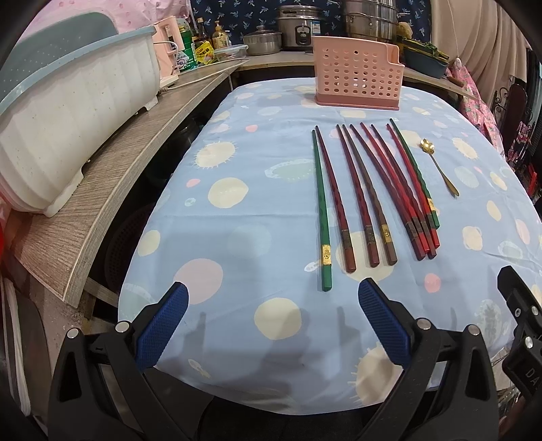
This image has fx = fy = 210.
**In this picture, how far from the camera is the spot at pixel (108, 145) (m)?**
0.260 meters

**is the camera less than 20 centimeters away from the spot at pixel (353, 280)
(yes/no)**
yes

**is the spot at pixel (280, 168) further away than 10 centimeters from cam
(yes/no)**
yes

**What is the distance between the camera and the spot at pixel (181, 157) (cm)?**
54.3 centimeters

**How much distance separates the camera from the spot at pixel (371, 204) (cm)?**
20.2 centimeters

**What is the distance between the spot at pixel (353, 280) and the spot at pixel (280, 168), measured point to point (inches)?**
6.2 inches

